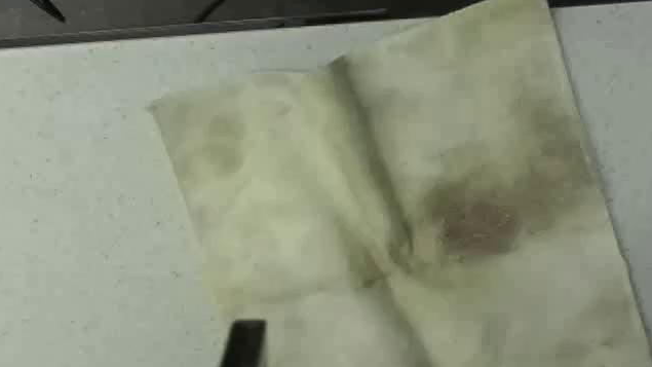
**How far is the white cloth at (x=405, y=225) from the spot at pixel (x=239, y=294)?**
12.3 cm

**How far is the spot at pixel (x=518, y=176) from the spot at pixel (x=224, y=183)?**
19.3 cm

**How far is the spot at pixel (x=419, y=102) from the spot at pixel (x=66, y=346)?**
29.9 cm

